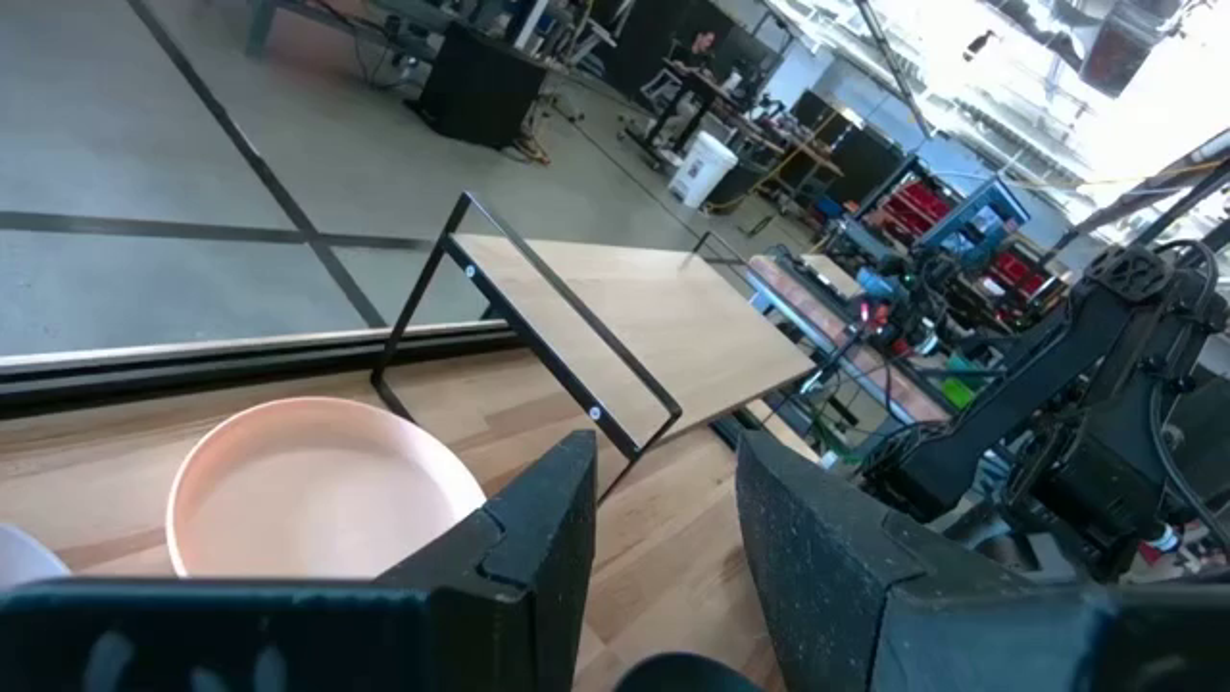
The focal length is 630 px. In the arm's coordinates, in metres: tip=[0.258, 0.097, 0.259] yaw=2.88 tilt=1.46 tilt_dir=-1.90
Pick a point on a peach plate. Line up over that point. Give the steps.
Peach plate: pixel (318, 483)
Where the gripper would land: below the picture
Error right in the picture ~ -0.065 m
Error up in the picture ~ 0.219 m
Picture right, in the arm's axes = (cos(yaw), sin(yaw)) = (cos(2.88), sin(2.88)) = (-0.966, 0.259)
Picture up, in the arm's axes = (-sin(yaw), cos(yaw)) = (-0.259, -0.966)
Move = error right * picture right + error up * picture up = -0.065 * (-0.966, 0.259) + 0.219 * (-0.259, -0.966) = (0.006, -0.228) m
New position = tip + move = (0.258, 0.097) + (0.006, -0.228) = (0.264, -0.131) m
Distance to move = sqrt(0.006**2 + (-0.228)**2) = 0.228 m
Already lined up (within 0.02 m)? 0.228 >= 0.02, so no
